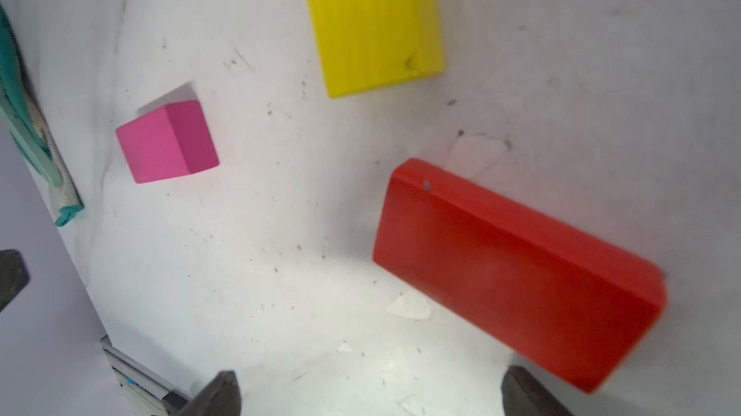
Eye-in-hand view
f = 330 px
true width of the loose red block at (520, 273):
1.2 in.
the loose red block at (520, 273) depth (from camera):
3.0 in.
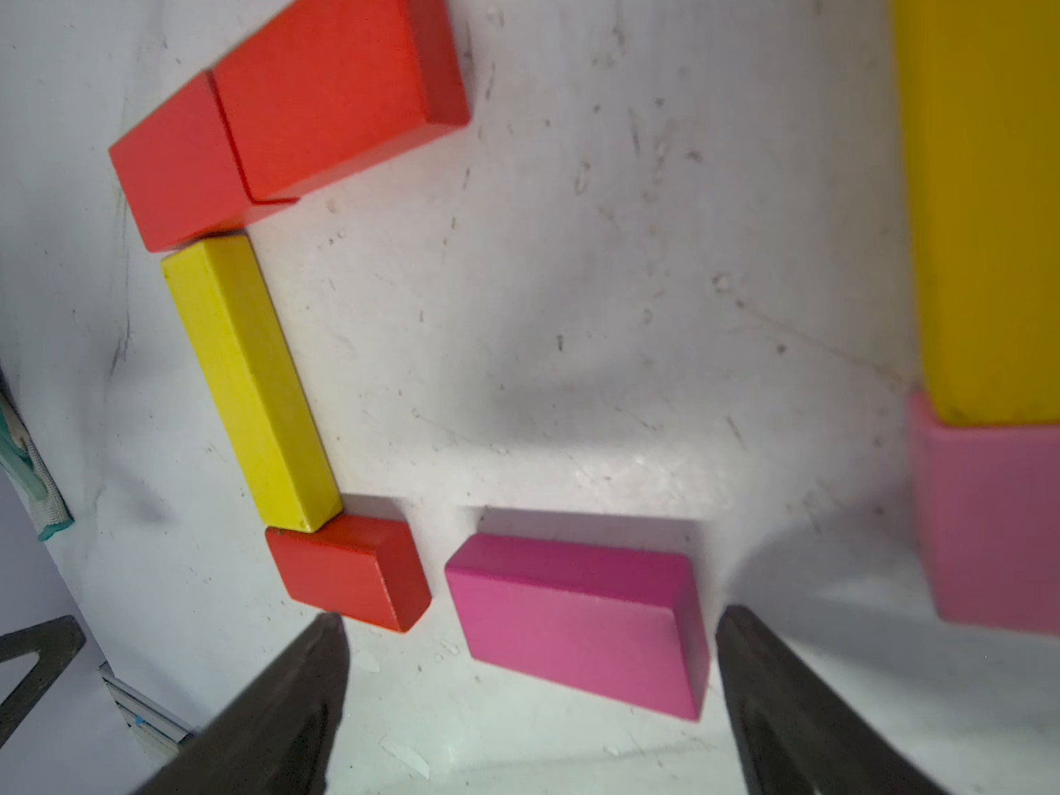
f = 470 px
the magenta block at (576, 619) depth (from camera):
4.2 in.
